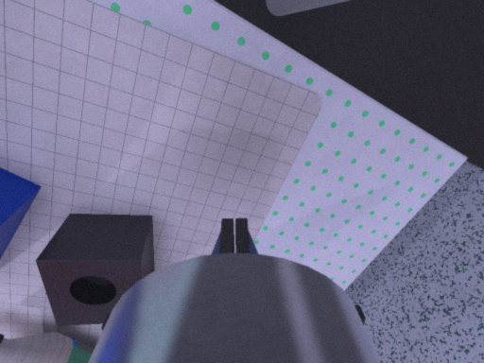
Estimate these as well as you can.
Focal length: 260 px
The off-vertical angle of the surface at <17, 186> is 0°.
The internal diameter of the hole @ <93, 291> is 35mm.
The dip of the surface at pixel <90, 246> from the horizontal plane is 90°.
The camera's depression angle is 60°.
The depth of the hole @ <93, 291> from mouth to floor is 20mm.
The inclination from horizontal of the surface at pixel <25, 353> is 83°.
